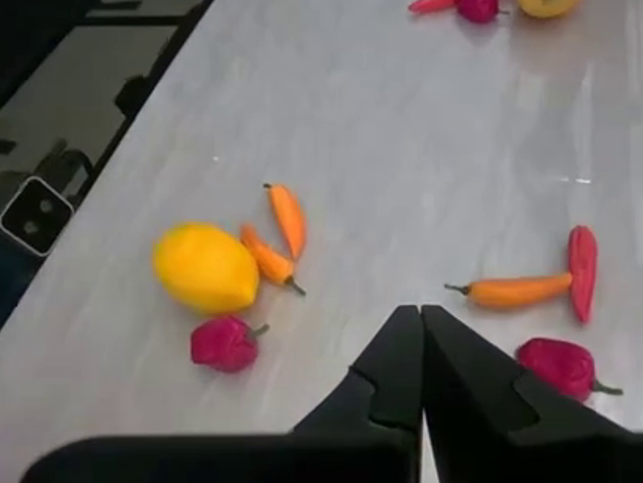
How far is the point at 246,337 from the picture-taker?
28.0 centimetres

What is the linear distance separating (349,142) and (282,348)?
15.9 cm

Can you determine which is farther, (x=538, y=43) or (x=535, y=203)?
(x=538, y=43)

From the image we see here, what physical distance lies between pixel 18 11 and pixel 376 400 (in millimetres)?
2669

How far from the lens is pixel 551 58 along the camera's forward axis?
37.2 cm

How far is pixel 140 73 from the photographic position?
205.4 cm

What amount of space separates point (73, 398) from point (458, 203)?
25.6 centimetres

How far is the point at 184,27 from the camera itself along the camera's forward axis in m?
0.510

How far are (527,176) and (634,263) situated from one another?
8.4cm

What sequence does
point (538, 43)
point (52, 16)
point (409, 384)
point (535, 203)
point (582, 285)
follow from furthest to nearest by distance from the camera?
point (52, 16), point (538, 43), point (535, 203), point (582, 285), point (409, 384)

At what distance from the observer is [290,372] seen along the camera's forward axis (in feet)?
0.929

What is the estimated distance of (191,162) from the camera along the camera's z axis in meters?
0.395

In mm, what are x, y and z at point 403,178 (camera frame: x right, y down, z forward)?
(55, -42, 340)

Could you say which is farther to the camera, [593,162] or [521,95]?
[521,95]

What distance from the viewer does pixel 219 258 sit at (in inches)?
11.11

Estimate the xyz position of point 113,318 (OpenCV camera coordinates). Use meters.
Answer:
(-0.128, 0.048, 0.331)

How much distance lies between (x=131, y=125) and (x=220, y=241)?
204 mm

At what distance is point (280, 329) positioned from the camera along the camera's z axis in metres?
0.299

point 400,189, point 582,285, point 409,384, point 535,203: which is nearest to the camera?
point 409,384

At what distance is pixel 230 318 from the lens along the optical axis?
282 millimetres

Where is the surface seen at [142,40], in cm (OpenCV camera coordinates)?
(-74.2, -84.2, 220.6)

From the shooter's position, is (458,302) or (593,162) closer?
(458,302)

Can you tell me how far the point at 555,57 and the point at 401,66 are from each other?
0.118m
